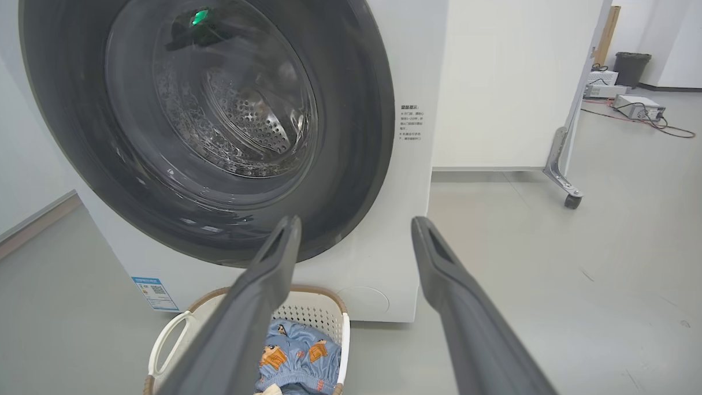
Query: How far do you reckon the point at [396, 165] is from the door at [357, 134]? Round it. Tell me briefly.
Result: Around 8 cm, point to point.
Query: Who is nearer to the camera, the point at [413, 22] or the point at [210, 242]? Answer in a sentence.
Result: It's the point at [413, 22].
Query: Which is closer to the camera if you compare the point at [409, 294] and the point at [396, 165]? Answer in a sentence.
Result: The point at [396, 165] is closer.
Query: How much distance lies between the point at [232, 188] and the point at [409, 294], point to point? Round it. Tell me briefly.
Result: Estimated: 37 cm.
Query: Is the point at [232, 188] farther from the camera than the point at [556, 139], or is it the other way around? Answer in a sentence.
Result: The point at [556, 139] is further away.
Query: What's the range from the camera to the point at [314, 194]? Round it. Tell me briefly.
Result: Estimated at 40 cm.
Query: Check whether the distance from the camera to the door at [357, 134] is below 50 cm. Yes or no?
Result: Yes
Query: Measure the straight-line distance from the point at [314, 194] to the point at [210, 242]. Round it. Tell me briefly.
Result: Around 18 cm, point to point.
